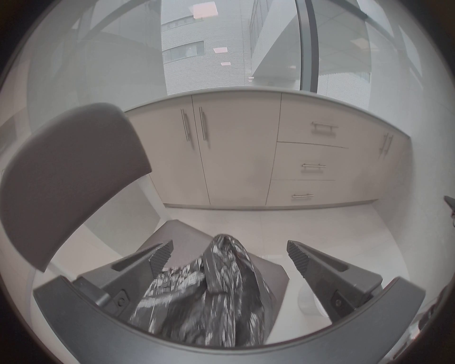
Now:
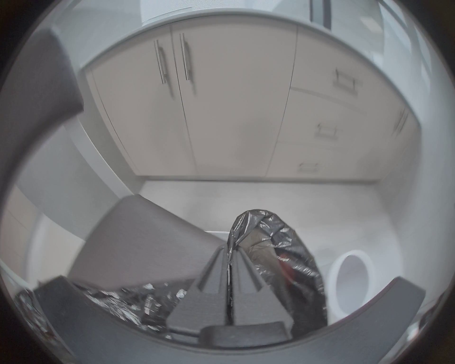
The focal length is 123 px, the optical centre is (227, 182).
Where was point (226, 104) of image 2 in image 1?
[231, 156]
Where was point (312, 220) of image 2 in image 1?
[308, 241]
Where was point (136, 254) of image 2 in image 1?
[181, 250]
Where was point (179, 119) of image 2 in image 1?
[198, 165]
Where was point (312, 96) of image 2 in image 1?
[295, 144]
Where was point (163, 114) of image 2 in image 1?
[186, 161]
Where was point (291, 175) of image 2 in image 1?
[287, 204]
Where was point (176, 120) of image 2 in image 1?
[196, 166]
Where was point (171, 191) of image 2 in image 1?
[187, 218]
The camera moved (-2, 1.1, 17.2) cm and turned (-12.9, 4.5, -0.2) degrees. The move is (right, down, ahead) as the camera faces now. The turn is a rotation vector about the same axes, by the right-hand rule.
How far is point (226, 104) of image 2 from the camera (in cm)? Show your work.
Match in image 1: (231, 156)
Lens distortion: too large to triangulate
Depth by eye ≈ 38.8 cm
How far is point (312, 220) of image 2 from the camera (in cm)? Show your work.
Match in image 1: (308, 241)
Lens distortion: too large to triangulate
Depth by eye ≈ 61.1 cm
